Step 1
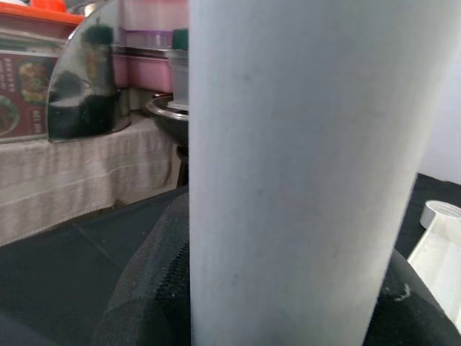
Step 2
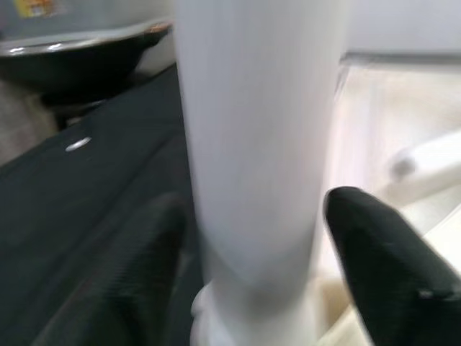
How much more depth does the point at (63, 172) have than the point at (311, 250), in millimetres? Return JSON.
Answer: {"answer_mm": 201}
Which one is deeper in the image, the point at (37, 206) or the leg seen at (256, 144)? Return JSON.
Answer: {"answer": "point at (37, 206)"}
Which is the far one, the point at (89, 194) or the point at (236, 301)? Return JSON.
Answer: {"answer": "point at (89, 194)"}
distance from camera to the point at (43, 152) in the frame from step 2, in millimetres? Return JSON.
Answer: {"answer_mm": 333}
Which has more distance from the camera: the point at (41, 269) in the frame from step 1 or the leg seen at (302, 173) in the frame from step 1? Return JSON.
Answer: {"answer": "point at (41, 269) in the frame from step 1"}
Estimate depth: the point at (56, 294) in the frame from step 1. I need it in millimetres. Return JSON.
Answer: {"answer_mm": 263}
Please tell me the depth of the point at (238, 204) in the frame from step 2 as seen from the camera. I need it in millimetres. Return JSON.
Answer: {"answer_mm": 77}
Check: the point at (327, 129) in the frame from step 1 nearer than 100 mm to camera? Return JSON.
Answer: {"answer": true}
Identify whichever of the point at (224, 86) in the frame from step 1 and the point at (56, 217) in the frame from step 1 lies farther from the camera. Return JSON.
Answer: {"answer": "point at (56, 217) in the frame from step 1"}
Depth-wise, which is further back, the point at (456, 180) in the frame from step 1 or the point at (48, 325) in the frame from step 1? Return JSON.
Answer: {"answer": "point at (456, 180) in the frame from step 1"}
